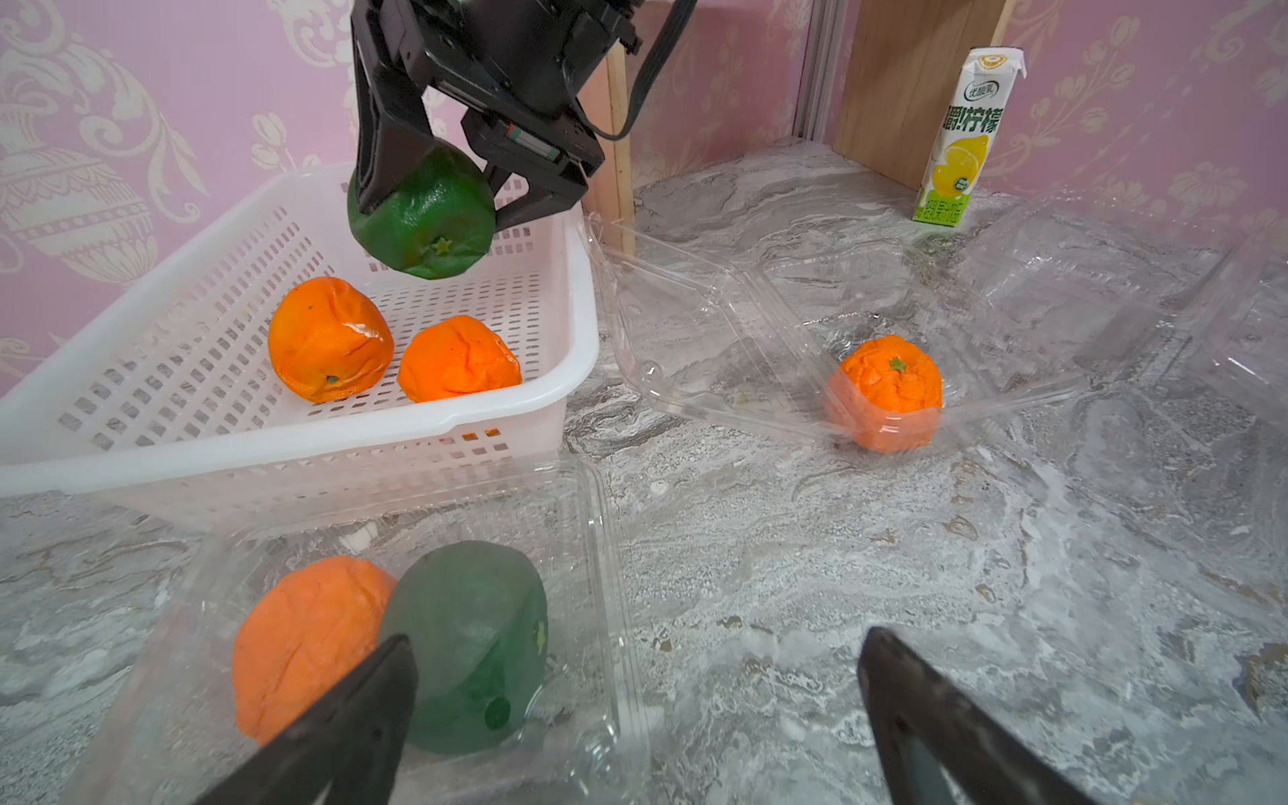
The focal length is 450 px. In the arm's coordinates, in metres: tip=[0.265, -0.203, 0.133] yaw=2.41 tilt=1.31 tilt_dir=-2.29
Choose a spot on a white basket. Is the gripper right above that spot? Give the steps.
White basket: at (158, 398)
Spot straight below the gripper: (653, 784)
Error right in the image ~ -0.270 m
Error up in the image ~ 0.147 m
Image right, in the arm's axes = (cos(yaw), sin(yaw)) = (cos(2.41), sin(2.41)) = (-0.744, 0.668)
Image up, in the arm's axes = (-sin(yaw), cos(yaw)) = (-0.668, -0.744)
Move = error right * image right + error up * image up = -0.270 * (-0.744, 0.668) + 0.147 * (-0.668, -0.744) = (0.103, -0.290) m
New position = tip + move = (0.265, -0.203) + (0.103, -0.290) = (0.368, -0.493) m
Distance to move = sqrt(0.103**2 + (-0.290)**2) = 0.308 m
Lined up (within 0.02 m)? 0.308 >= 0.02, so no
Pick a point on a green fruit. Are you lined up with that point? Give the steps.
Green fruit: at (426, 233)
Spot straight below the gripper: (653, 784)
Error right in the image ~ -0.120 m
Error up in the image ~ 0.207 m
Image right, in the arm's axes = (cos(yaw), sin(yaw)) = (cos(2.41), sin(2.41)) = (-0.744, 0.668)
Image up, in the arm's axes = (-sin(yaw), cos(yaw)) = (-0.668, -0.744)
Move = error right * image right + error up * image up = -0.120 * (-0.744, 0.668) + 0.207 * (-0.668, -0.744) = (-0.049, -0.234) m
New position = tip + move = (0.265, -0.203) + (-0.049, -0.234) = (0.216, -0.437) m
Distance to move = sqrt((-0.049)**2 + (-0.234)**2) = 0.239 m
Lined up (within 0.02 m)? 0.239 >= 0.02, so no
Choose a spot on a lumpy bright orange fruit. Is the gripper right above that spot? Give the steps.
Lumpy bright orange fruit: at (310, 630)
Spot straight below the gripper: (653, 784)
Error right in the image ~ -0.126 m
Error up in the image ~ 0.033 m
Image right, in the arm's axes = (cos(yaw), sin(yaw)) = (cos(2.41), sin(2.41)) = (-0.744, 0.668)
Image up, in the arm's axes = (-sin(yaw), cos(yaw)) = (-0.668, -0.744)
Move = error right * image right + error up * image up = -0.126 * (-0.744, 0.668) + 0.033 * (-0.668, -0.744) = (0.072, -0.109) m
New position = tip + move = (0.265, -0.203) + (0.072, -0.109) = (0.337, -0.312) m
Distance to move = sqrt(0.072**2 + (-0.109)**2) = 0.131 m
Lined up (within 0.02 m)? 0.131 >= 0.02, so no
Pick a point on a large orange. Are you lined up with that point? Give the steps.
Large orange: at (328, 331)
Spot straight below the gripper: (653, 784)
Error right in the image ~ -0.209 m
Error up in the image ~ 0.210 m
Image right, in the arm's axes = (cos(yaw), sin(yaw)) = (cos(2.41), sin(2.41)) = (-0.744, 0.668)
Image up, in the arm's axes = (-sin(yaw), cos(yaw)) = (-0.668, -0.744)
Move = error right * image right + error up * image up = -0.209 * (-0.744, 0.668) + 0.210 * (-0.668, -0.744) = (0.015, -0.296) m
New position = tip + move = (0.265, -0.203) + (0.015, -0.296) = (0.280, -0.499) m
Distance to move = sqrt(0.015**2 + (-0.296)**2) = 0.296 m
Lined up (within 0.02 m)? 0.296 >= 0.02, so no
